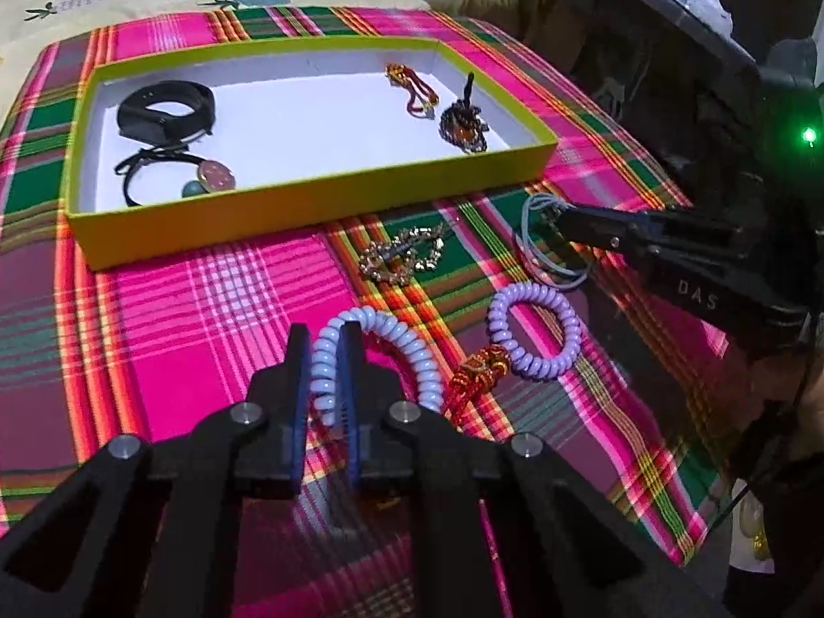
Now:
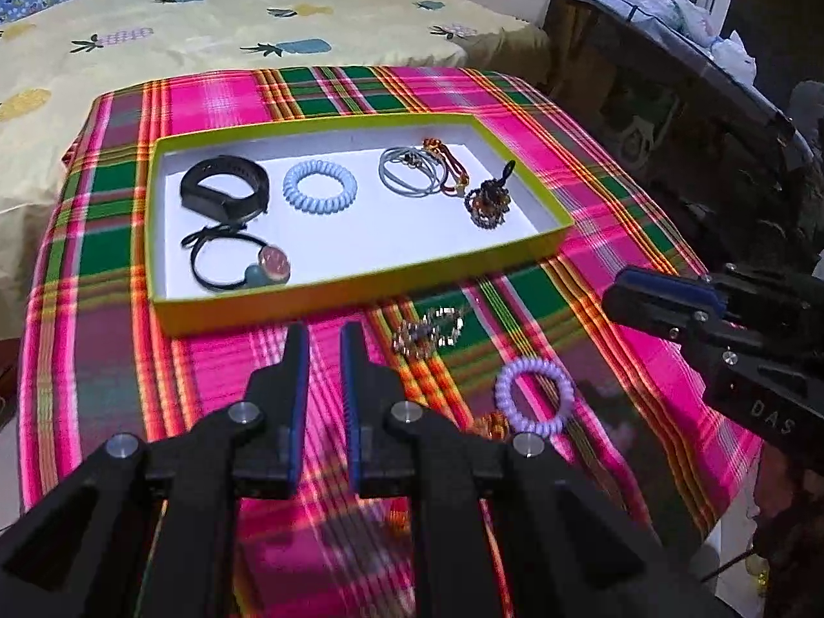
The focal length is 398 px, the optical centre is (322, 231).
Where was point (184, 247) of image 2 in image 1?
[118, 173]
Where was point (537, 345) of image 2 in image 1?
[531, 271]
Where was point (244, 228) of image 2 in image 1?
[185, 149]
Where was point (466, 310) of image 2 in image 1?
[445, 230]
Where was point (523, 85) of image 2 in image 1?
[491, 28]
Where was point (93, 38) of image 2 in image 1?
[48, 6]
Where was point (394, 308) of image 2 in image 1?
[360, 228]
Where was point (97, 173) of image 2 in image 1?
[34, 113]
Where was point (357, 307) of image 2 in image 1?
[315, 226]
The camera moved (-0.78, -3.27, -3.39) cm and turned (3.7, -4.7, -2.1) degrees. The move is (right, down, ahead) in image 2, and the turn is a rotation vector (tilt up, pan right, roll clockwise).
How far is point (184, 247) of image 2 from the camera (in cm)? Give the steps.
In image 1: (118, 173)
Lens distortion: too large to triangulate
Depth by eye: about 24.2 cm
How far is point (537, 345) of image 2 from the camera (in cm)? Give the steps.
In image 1: (531, 271)
Lens distortion: too large to triangulate
Depth by eye: about 21.4 cm
